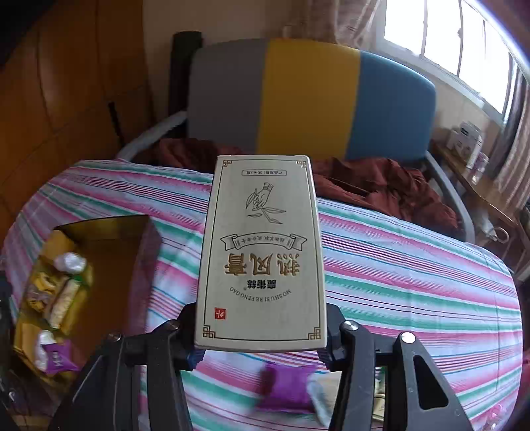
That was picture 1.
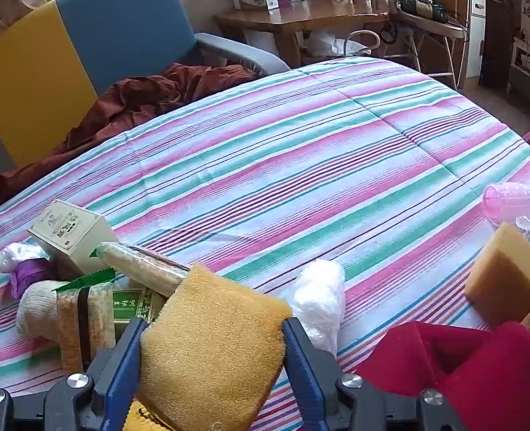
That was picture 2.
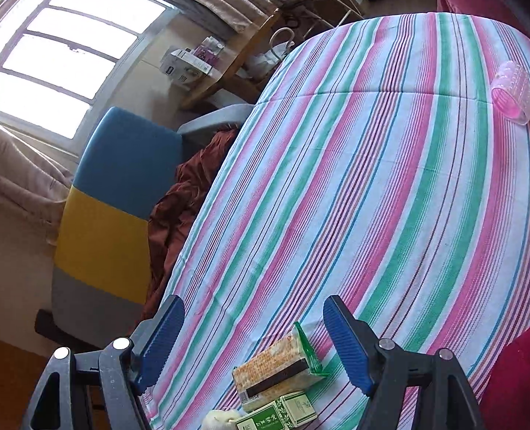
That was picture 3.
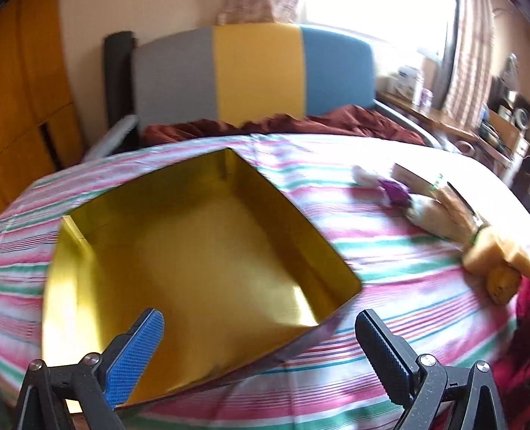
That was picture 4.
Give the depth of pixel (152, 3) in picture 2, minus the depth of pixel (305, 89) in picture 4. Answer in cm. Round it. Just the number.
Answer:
-18
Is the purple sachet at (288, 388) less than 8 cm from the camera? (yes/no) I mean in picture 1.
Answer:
no
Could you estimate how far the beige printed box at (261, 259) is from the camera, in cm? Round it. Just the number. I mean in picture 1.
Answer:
8
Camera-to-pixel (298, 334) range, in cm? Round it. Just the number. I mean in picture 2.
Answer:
10
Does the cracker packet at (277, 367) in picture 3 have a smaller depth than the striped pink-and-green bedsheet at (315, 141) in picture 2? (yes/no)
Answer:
yes
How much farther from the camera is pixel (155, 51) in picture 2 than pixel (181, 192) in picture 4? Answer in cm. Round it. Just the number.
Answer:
47
